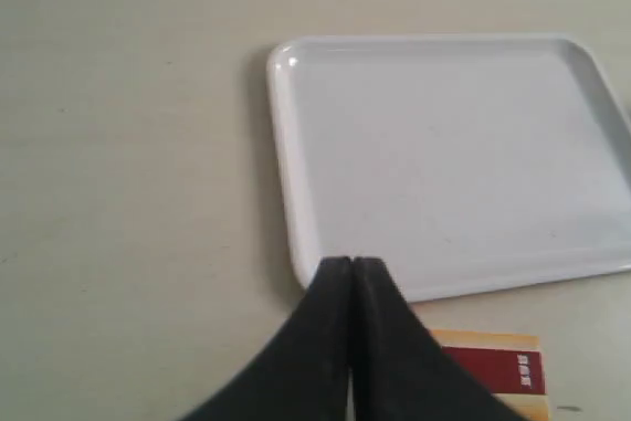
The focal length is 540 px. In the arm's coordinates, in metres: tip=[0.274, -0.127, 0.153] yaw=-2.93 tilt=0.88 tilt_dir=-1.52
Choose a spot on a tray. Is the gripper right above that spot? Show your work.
Tray: pixel (480, 162)
Going straight down, the gripper lands at: (286, 386)
Gap right in the image ≈ 0.122 m
Gap up in the image ≈ 0.143 m
Image right, in the arm's axes = (cos(yaw), sin(yaw)) = (cos(-2.93), sin(-2.93)) = (-0.978, -0.210)
Image up, in the arm's axes = (-sin(yaw), cos(yaw)) = (0.210, -0.978)
Move = gap right × image right + gap up × image up = 0.122 × (-0.978, -0.210) + 0.143 × (0.210, -0.978) = (-0.089, -0.165) m
Goal = tip + move = (0.274, -0.127) + (-0.089, -0.165) = (0.185, -0.292) m
Distance to move = √((-0.089)² + (-0.165)²) = 0.187 m
Lined up (within 0.02 m)? 0.187 ≥ 0.02, so no
